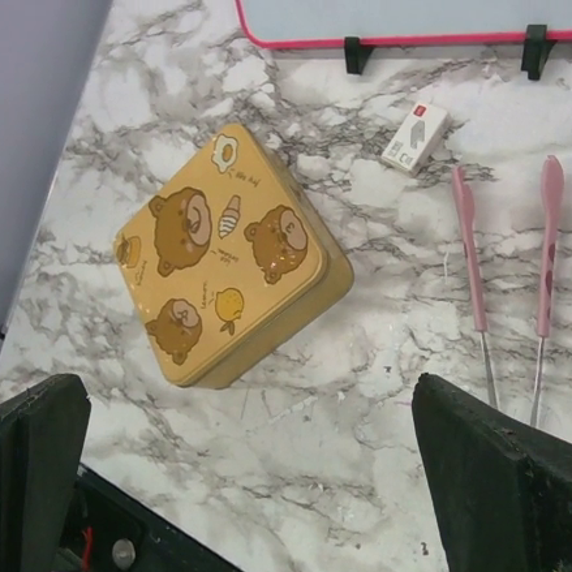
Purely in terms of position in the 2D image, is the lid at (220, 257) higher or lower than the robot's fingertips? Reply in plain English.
The lid at (220, 257) is higher in the 2D image.

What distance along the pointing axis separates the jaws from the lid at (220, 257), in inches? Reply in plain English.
To be level with the lid at (220, 257), the gripper must still advance 10.9in.

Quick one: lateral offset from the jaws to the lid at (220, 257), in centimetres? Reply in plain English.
The TCP must translate sideways to align with the lid at (220, 257), by 3.5cm to the left.

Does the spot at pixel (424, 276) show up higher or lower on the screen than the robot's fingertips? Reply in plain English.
The spot at pixel (424, 276) is higher in the image.

